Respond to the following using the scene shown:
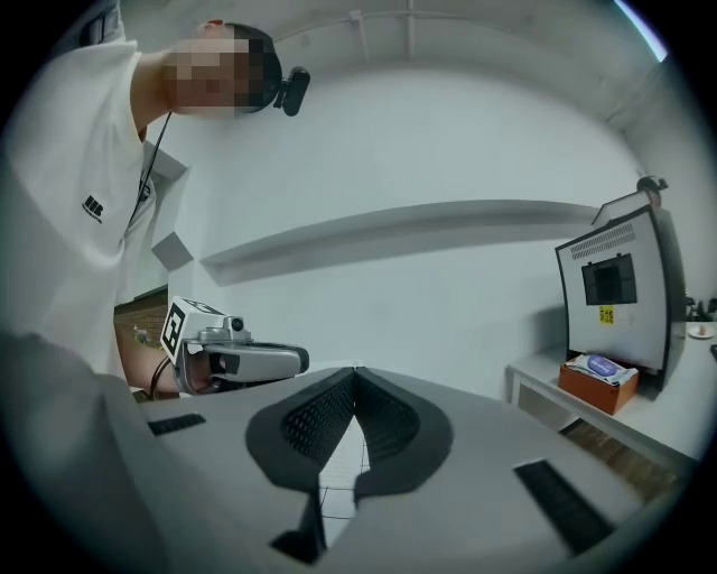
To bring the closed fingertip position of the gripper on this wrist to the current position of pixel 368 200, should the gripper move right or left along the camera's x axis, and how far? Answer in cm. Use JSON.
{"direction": "right", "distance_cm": 4.2}

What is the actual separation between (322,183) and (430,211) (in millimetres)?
489

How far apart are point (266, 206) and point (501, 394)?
1.474 m

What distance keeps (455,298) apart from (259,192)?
3.580ft

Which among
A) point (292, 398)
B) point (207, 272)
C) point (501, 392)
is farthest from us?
point (207, 272)

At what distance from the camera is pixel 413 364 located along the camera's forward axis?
68.9 cm

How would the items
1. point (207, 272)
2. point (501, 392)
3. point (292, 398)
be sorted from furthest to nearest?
point (207, 272), point (501, 392), point (292, 398)

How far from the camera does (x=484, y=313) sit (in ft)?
2.157

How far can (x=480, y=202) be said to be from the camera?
0.576 metres

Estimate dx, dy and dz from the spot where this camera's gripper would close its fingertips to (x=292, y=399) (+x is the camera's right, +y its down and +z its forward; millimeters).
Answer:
(-22, -3, -45)

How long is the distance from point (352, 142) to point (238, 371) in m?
0.954

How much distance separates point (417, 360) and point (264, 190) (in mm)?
1106

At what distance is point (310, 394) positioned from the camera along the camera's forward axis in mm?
70

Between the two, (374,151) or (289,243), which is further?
(289,243)

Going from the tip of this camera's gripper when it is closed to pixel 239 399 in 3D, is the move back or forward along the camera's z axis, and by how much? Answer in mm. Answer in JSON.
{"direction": "back", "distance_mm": 54}

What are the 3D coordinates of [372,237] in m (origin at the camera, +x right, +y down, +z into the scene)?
(0.063, -0.216, 0.779)

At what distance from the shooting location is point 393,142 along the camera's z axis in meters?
0.652

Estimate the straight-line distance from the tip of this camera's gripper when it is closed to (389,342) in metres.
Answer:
0.662

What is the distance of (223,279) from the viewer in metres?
0.922

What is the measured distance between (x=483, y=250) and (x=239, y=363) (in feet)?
3.006

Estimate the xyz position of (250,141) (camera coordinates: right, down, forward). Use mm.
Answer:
(-749, -974, 842)

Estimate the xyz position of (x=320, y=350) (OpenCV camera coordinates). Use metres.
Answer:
(-0.182, 0.322, 0.768)

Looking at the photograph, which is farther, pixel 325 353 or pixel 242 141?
pixel 242 141

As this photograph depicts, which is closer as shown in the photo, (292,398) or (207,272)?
(292,398)

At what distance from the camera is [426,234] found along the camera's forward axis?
738 millimetres

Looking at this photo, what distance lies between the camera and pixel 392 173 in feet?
2.074

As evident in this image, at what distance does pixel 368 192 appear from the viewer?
0.639m
